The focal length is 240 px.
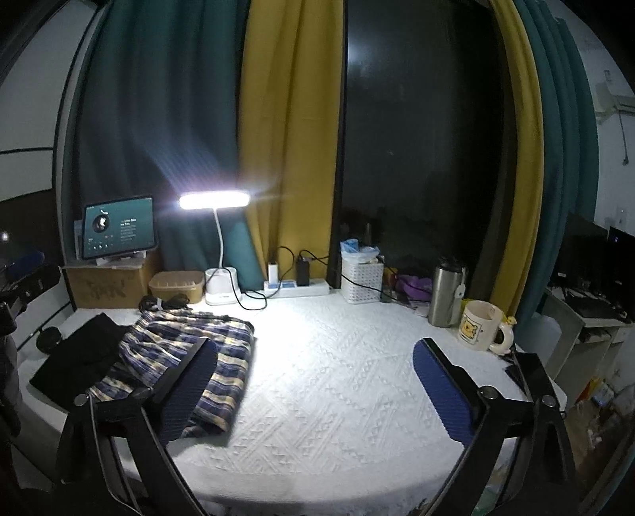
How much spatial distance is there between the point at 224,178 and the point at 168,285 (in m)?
0.320

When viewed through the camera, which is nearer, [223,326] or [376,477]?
[376,477]

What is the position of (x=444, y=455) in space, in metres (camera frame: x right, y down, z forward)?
(0.179, 0.253, 0.233)

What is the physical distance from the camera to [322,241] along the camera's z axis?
703mm

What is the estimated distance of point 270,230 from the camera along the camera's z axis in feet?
2.246

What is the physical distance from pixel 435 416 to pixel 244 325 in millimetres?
397

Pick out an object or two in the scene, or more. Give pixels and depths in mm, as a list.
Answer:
- bench (337, 377): 410 mm
- tablet (119, 226): 519 mm
- steel flask (447, 292): 506 mm
- pants (162, 343): 387 mm
- lit desk lamp (214, 201): 487 mm
- cartoon mug (482, 326): 421 mm

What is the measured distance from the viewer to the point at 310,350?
481 mm

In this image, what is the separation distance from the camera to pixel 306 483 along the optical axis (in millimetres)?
218

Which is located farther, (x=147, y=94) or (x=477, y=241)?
(x=477, y=241)

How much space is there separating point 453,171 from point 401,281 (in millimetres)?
433

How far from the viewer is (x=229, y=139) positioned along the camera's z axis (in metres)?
0.486

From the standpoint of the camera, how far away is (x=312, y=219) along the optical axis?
671 mm

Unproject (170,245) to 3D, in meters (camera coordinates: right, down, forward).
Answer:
(-0.440, -0.084, 0.649)

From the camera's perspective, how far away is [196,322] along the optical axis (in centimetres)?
45.0

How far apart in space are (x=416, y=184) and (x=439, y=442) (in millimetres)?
709

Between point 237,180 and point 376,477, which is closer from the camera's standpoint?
point 376,477

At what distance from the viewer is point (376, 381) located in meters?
0.398
